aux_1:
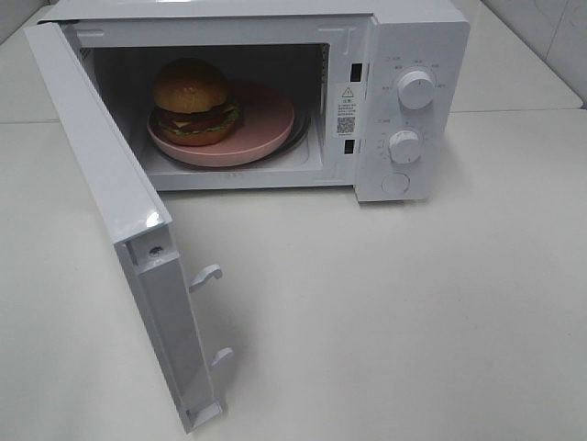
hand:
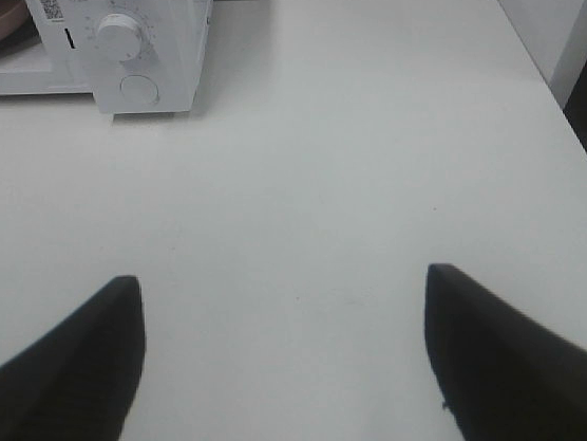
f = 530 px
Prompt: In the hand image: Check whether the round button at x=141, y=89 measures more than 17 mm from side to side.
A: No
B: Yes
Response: B

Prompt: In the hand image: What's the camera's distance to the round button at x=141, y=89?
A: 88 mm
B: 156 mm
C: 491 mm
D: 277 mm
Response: C

